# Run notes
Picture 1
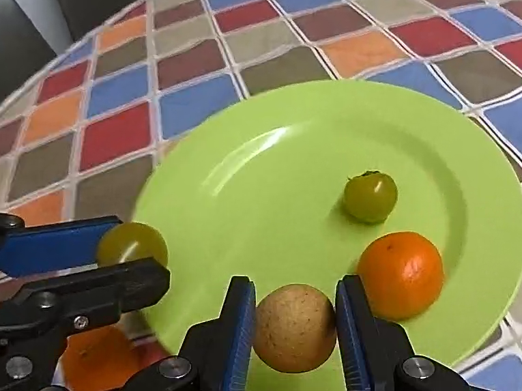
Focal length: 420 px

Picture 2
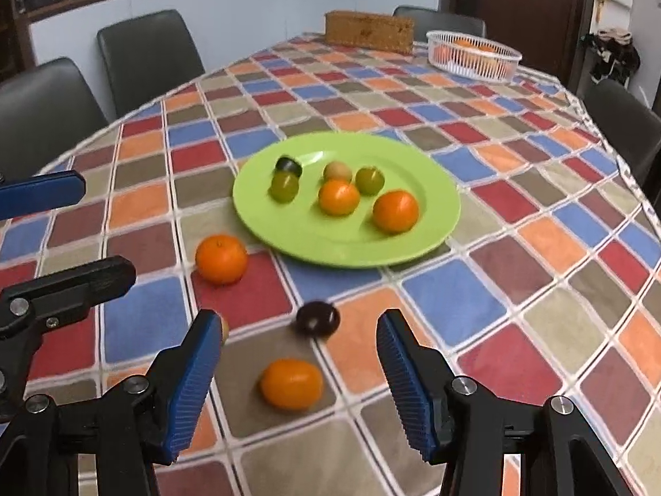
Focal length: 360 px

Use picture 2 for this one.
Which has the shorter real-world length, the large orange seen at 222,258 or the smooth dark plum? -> The smooth dark plum.
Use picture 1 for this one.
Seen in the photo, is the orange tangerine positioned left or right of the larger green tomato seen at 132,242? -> Right.
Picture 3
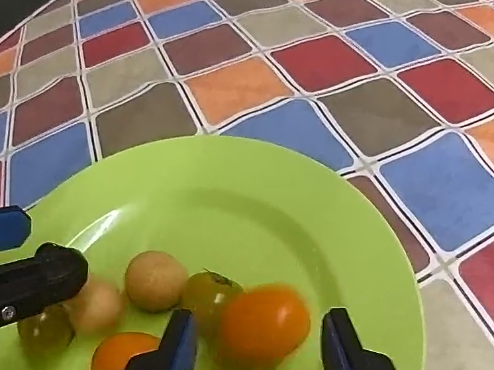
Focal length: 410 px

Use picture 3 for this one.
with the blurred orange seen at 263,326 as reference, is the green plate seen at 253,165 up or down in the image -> Up.
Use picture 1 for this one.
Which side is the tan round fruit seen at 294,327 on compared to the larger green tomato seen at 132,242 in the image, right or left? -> Right.
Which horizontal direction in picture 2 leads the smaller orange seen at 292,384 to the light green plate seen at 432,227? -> Right.
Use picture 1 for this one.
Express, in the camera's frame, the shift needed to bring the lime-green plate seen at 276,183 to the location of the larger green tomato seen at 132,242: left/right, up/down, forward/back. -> 4.8 centimetres left; 2.0 centimetres down; 11.2 centimetres back.
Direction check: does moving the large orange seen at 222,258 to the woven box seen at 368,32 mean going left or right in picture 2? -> Right.
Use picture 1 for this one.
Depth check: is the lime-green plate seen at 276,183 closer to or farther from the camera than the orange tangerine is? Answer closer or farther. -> Farther.
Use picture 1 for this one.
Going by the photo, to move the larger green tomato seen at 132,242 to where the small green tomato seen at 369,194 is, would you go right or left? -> Right.
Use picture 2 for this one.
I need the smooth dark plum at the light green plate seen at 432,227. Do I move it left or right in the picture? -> Right.
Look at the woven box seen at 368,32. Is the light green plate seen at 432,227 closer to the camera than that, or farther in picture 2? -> Closer.
